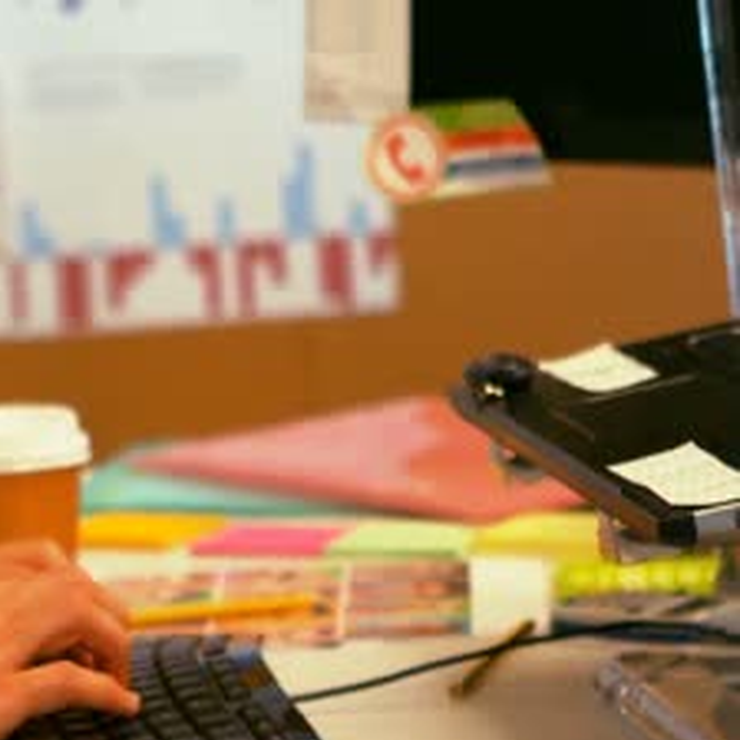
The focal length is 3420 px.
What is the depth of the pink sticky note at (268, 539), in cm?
153.9
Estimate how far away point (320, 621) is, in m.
1.449
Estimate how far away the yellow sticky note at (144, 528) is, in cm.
157.1
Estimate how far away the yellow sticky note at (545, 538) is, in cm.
151.0
